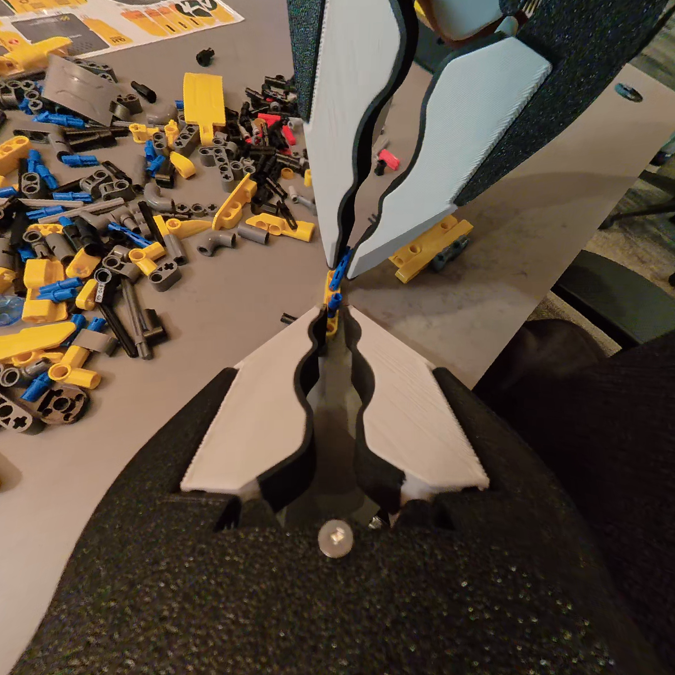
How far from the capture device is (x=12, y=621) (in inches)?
3.92

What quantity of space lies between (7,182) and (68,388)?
12.4 centimetres

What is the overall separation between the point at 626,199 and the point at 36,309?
2.206m

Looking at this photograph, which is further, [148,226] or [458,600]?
[148,226]

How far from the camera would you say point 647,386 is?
0.159 m

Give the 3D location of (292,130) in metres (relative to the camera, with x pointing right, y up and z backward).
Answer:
(-0.032, 0.149, -0.224)

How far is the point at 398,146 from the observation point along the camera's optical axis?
0.239 meters

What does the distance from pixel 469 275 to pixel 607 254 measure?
161.2 cm

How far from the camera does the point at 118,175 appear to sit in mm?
176

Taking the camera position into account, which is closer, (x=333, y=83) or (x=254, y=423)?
(x=254, y=423)

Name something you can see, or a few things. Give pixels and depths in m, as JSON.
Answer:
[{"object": "blue pin", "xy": [343, 265], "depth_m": 0.157}, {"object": "small yellow sub-assembly", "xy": [429, 251], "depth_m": 0.189}, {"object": "printed sheet", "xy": [88, 7], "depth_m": 0.245}, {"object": "grey table", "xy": [228, 331], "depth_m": 0.154}, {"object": "chair", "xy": [617, 303], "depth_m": 0.324}]

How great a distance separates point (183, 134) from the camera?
0.639ft

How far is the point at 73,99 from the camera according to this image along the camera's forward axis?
18.2 cm

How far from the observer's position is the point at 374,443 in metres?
0.072

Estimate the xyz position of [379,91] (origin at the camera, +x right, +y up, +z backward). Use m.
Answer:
(0.013, 0.076, -0.097)

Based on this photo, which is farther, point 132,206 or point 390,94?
point 132,206

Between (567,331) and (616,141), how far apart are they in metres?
0.187

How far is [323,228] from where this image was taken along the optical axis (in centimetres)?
14.1
